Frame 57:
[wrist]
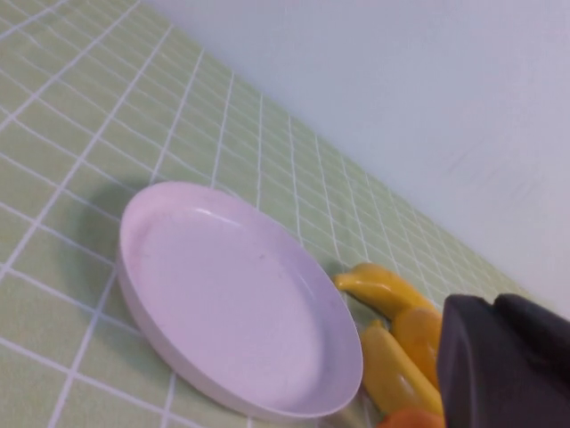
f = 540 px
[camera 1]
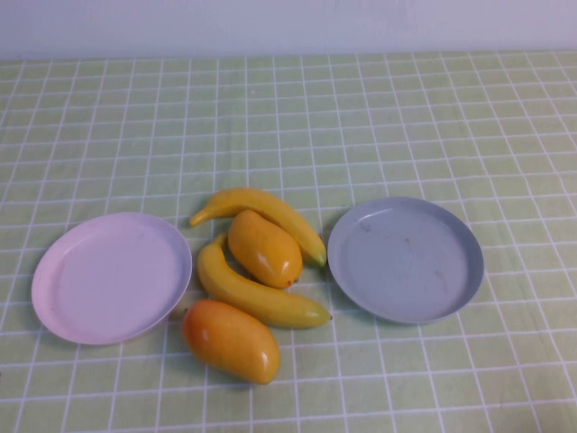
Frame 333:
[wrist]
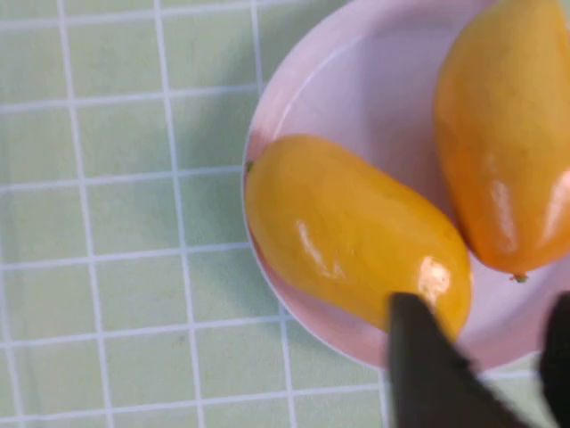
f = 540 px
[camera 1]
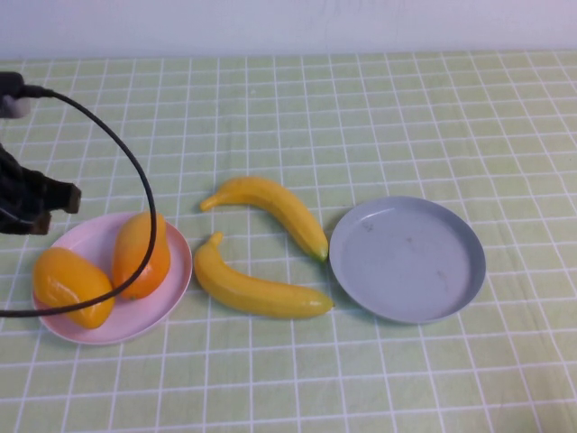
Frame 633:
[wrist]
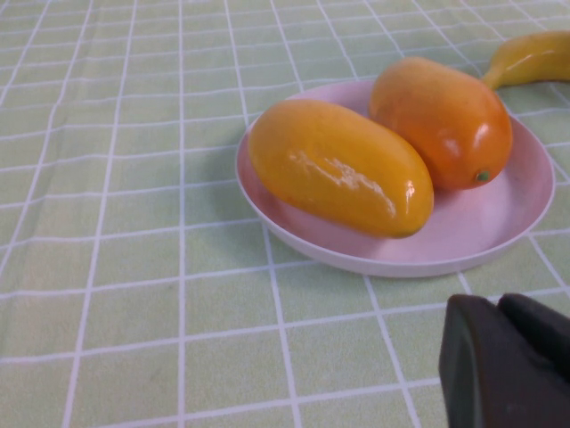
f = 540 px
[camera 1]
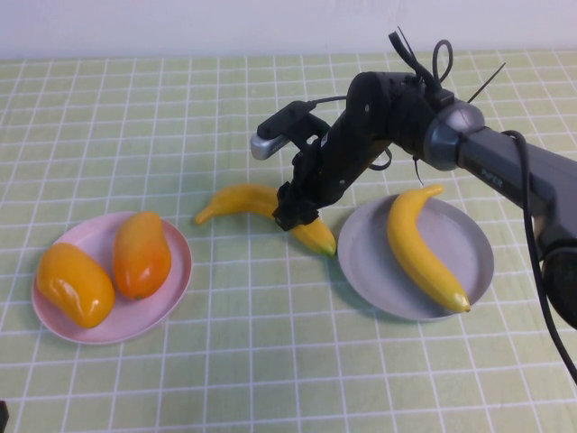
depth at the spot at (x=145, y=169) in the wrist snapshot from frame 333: 274 mm
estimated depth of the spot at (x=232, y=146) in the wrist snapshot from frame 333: 272 mm
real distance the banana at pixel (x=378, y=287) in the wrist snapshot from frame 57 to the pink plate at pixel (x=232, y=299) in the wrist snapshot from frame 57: 170 mm
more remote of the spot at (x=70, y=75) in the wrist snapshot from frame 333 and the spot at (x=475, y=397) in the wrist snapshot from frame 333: the spot at (x=70, y=75) in the wrist snapshot from frame 333
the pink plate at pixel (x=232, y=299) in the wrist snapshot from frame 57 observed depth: 346 mm
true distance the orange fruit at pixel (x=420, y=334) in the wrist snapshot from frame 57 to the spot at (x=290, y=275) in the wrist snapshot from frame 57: 108 mm
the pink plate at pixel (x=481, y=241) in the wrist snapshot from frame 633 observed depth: 292 mm
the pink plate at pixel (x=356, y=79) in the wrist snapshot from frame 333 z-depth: 265 mm
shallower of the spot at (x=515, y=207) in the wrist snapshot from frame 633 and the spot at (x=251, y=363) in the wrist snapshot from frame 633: the spot at (x=251, y=363) in the wrist snapshot from frame 633
